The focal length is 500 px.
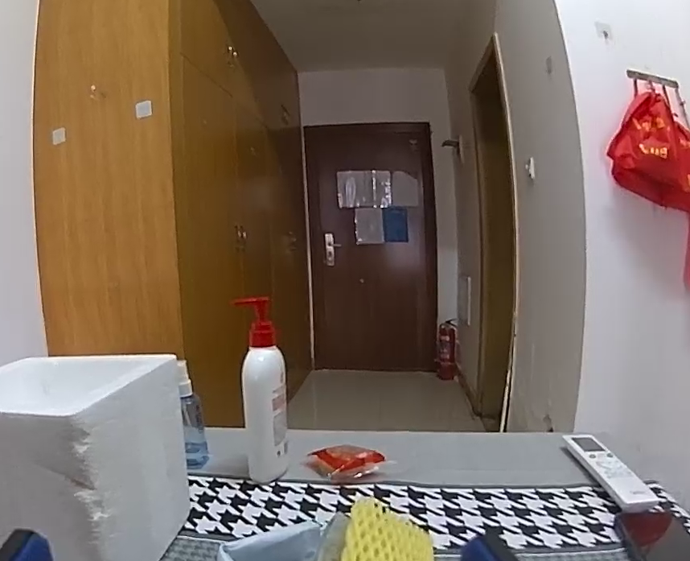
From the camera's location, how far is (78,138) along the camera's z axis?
1561 millimetres

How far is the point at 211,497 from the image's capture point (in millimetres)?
462

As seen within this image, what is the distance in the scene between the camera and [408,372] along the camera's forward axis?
404.6 cm

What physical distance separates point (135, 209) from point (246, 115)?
110.1 cm

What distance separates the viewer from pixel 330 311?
13.394 ft

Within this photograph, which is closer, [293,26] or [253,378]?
[253,378]

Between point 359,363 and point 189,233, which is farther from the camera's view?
point 359,363

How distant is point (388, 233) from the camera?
13.189 feet

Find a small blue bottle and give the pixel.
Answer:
(191, 427)

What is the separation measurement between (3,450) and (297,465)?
35.8 centimetres

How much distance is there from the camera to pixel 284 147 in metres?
3.374

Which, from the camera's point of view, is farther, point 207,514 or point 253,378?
point 253,378

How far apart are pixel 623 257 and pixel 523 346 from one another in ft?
2.583

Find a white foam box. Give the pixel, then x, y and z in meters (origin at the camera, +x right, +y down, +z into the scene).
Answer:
(60, 472), at (-0.177, 0.116, 0.254)

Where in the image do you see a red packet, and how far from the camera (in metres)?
(347, 460), 0.509 metres

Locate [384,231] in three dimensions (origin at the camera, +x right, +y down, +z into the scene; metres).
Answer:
(0.322, -0.404, 4.019)

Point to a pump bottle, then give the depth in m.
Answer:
(263, 401), 0.494 m

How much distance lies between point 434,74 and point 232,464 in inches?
158.46

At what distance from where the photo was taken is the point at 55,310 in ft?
5.288

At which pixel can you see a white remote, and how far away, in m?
(608,468), 0.478 m

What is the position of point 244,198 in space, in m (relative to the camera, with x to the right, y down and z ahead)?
(-0.475, -0.408, 2.354)

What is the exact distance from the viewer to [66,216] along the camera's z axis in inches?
62.37
